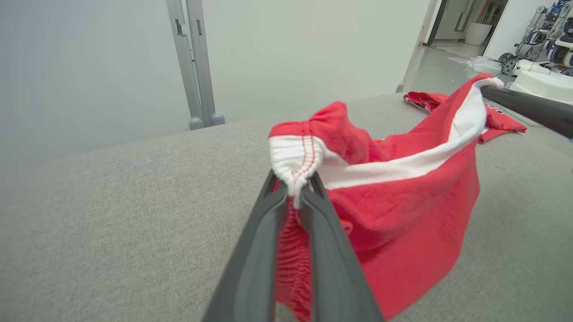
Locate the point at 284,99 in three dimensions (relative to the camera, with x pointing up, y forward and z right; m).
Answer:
(0.197, 0.784, -0.007)

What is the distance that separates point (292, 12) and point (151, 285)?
28.03 inches

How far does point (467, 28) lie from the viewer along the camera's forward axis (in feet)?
14.012

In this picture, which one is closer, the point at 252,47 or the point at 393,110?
the point at 393,110

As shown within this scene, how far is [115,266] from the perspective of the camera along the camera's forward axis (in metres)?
0.173

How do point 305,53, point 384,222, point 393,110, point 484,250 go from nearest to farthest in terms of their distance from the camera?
point 384,222
point 484,250
point 393,110
point 305,53

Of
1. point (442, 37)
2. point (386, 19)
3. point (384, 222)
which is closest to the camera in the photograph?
point (384, 222)

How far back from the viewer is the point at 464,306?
0.567ft

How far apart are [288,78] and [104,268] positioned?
2.275 feet

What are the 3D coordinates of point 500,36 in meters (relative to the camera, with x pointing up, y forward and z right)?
(1.678, 2.961, 3.042)

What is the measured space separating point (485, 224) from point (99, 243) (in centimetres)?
39.6

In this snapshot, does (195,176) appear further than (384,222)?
Yes

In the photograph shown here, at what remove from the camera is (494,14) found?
152.39 inches

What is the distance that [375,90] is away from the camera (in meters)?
1.023

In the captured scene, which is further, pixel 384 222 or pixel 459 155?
pixel 459 155

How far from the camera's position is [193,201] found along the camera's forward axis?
0.231m

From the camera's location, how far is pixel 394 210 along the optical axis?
5.37 inches

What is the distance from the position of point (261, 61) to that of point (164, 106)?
311mm

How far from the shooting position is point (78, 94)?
483 mm

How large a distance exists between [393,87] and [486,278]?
1059 millimetres

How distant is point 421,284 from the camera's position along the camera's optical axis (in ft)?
0.565

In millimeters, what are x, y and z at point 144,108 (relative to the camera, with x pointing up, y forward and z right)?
(120, 574, -380)

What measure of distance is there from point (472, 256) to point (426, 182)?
0.430ft
